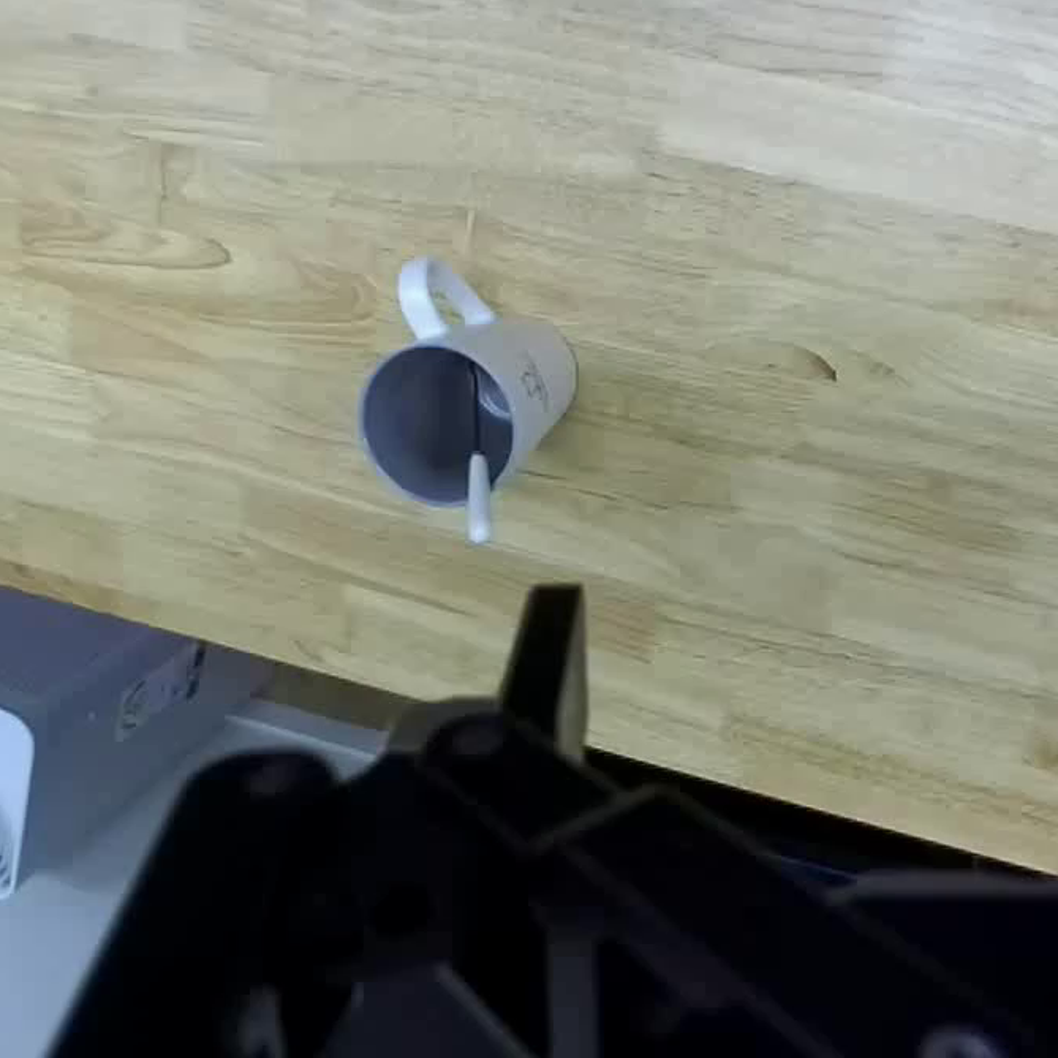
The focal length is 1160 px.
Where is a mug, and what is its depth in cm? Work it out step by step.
Pixel: (437, 415)
Edge pixels: (387, 357), (537, 444)
Size in pixels = sqrt((537 - 387)^2 + (444 - 357)^2) = 173 px
Physical size: about 8.8 cm
Distance from the camera = focal length * physical size / size in pixels = 1160 * 8.8 / 173 = 59.0 cm
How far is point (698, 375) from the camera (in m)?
0.666
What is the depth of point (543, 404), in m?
0.605
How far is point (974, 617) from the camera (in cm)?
67.8
